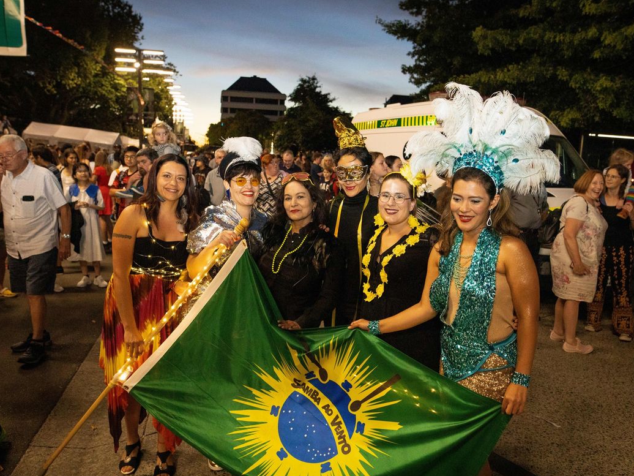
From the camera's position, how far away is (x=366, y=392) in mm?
2691

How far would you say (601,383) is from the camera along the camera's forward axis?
15.3 feet

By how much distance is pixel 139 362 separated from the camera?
3136 mm

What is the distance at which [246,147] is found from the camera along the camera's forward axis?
3.48m

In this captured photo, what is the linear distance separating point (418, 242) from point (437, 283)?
1.22 feet

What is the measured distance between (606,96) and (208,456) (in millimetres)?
12324

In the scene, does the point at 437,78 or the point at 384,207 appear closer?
the point at 384,207

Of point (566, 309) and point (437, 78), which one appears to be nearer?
point (566, 309)

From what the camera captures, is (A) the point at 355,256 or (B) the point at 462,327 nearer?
(B) the point at 462,327

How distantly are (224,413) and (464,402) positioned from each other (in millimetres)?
1327

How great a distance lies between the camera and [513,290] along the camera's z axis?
95.9 inches

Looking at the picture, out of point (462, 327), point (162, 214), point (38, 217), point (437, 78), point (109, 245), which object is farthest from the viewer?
point (437, 78)

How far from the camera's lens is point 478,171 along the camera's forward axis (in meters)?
2.51

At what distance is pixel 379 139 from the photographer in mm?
9933

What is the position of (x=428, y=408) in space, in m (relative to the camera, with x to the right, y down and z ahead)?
(0.57, 0.87, 2.51)

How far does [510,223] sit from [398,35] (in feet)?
53.8

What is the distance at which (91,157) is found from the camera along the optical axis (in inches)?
605

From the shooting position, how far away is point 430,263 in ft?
9.35

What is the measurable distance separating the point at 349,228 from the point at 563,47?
36.5 ft

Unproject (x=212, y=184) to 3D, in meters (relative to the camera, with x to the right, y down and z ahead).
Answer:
(-1.81, -0.93, 8.50)

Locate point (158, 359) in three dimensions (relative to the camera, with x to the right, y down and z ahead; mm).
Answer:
(-908, 696, 2824)

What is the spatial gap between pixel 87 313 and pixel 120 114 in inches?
1668

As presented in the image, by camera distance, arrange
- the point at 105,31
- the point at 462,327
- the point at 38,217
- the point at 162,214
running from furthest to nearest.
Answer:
the point at 105,31 > the point at 38,217 > the point at 162,214 > the point at 462,327
